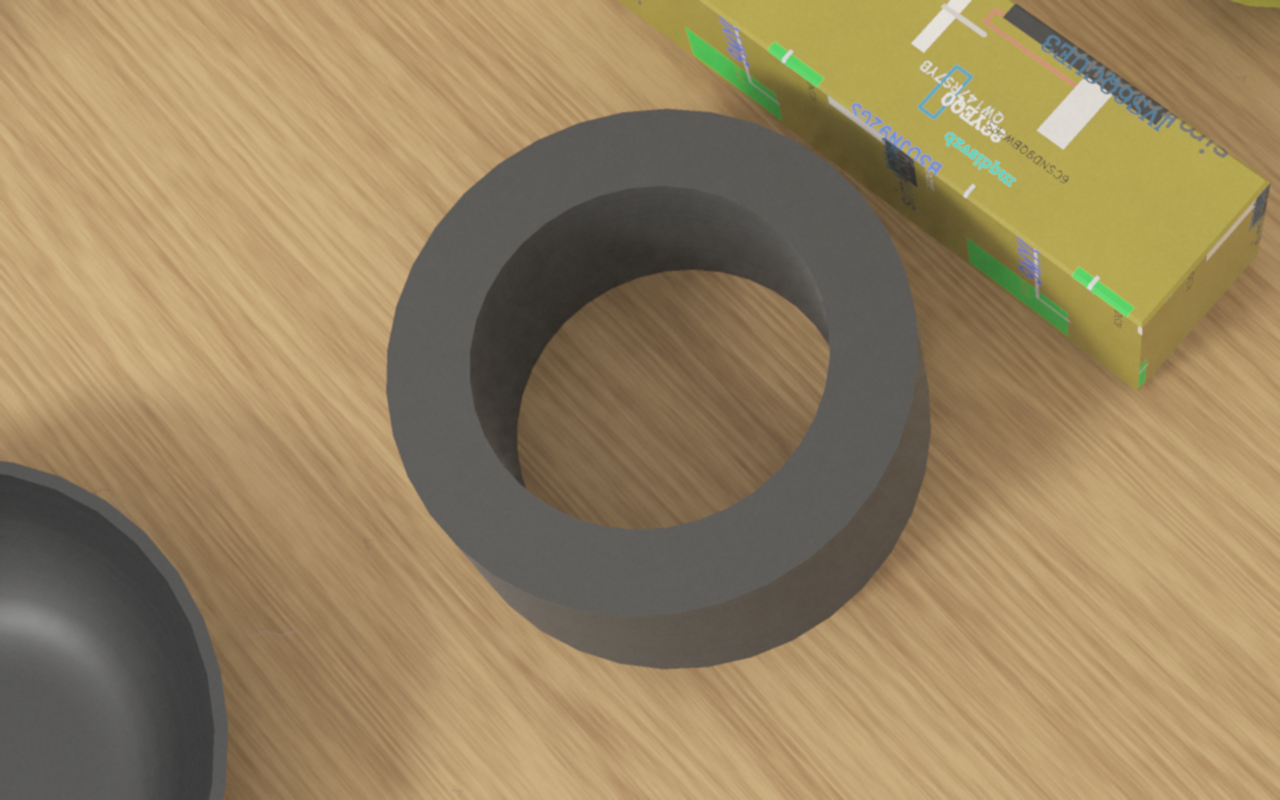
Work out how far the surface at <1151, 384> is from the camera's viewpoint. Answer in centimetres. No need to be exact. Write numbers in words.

Fifty-five centimetres.

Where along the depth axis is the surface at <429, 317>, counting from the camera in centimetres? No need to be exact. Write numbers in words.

Fifty-three centimetres.

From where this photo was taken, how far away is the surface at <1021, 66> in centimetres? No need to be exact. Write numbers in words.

Fifty-three centimetres.

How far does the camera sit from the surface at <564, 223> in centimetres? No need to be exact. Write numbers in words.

Fifty-four centimetres.

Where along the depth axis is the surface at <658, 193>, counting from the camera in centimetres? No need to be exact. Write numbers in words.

Fifty-three centimetres.

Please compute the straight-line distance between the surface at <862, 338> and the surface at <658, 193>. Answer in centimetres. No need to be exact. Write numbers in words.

Six centimetres.

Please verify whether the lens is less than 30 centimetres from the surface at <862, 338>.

No.

